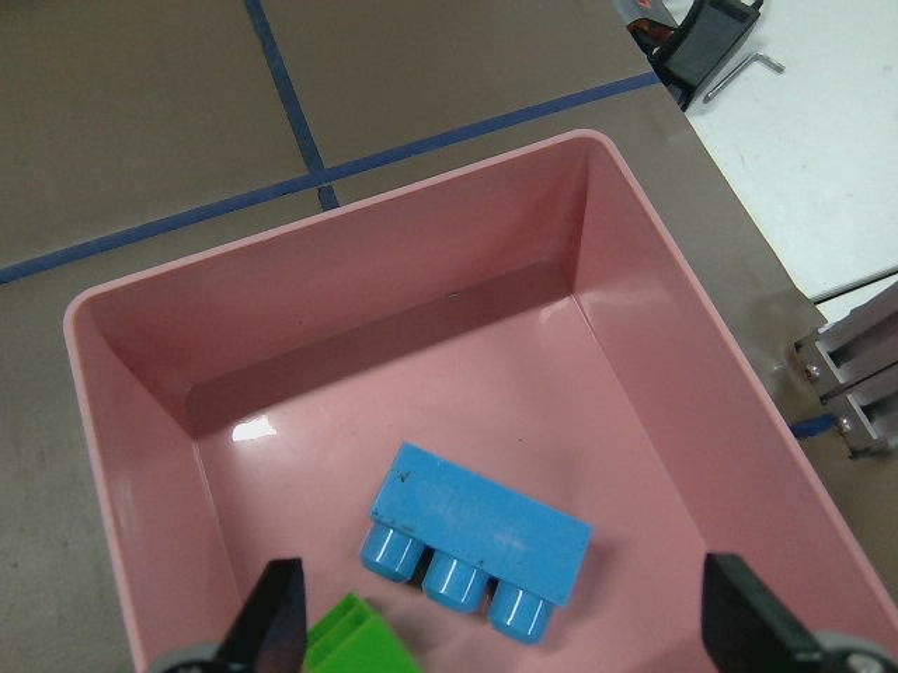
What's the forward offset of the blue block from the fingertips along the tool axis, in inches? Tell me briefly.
5.0 in more.

